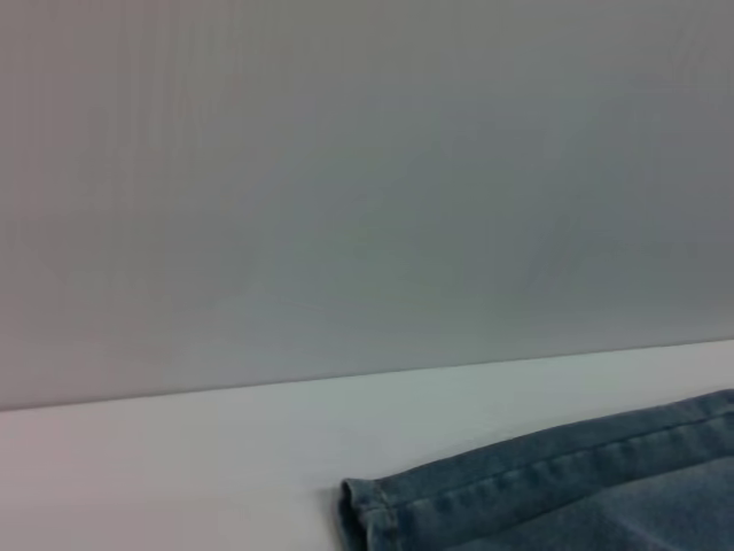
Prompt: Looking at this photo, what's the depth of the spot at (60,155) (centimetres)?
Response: roughly 24.1 cm

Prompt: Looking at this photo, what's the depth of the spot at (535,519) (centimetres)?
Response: roughly 32.7 cm

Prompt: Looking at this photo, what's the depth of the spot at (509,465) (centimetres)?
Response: roughly 34.6 cm

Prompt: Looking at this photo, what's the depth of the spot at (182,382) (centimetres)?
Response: roughly 33.6 cm

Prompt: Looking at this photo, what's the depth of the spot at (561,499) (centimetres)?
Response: roughly 33.8 cm

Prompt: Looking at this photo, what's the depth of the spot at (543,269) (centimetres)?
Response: roughly 36.8 cm

